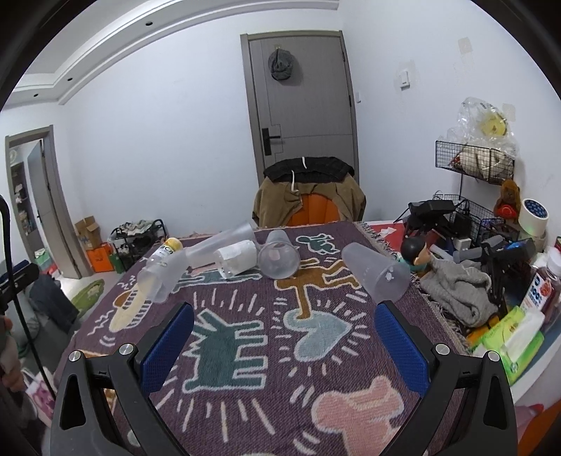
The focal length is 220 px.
I want to know how far the spot at column 386, row 104 is from the camera.
1012mm
I want to know how far the draped chair seen at column 308, row 193 is from the camera.
1168mm
I want to know how far the spot at column 326, row 297 is from the camera.
391mm
I want to know how far the spot at column 155, row 211 is from the camera.
1886mm
I want to know how far the spot at column 233, row 355 is from the camera.
294mm
I want to know how far the spot at column 187, row 209 is from the camera.
1901mm
How far off is the spot at column 239, row 269 from the draped chair seen at column 308, row 193?
796mm
Tell me how far into the scene the spot at column 283, row 399 sits, measured from the camera.
222mm
